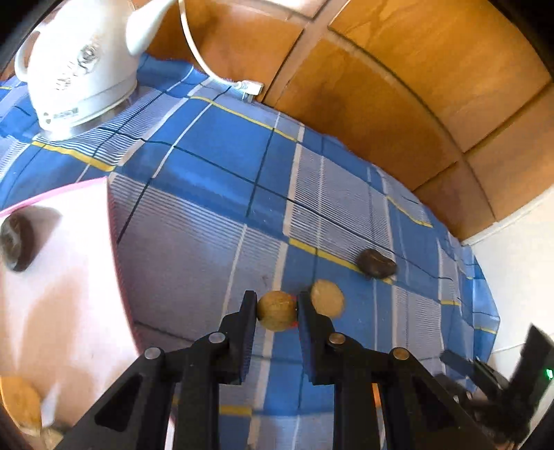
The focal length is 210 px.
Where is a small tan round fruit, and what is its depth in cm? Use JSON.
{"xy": [277, 310], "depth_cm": 10.5}
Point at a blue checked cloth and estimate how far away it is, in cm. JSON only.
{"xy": [215, 166], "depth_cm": 19.5}
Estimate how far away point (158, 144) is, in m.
0.174
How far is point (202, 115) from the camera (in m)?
0.215
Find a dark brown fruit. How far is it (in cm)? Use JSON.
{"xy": [377, 263], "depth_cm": 20.8}
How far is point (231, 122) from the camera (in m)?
0.233
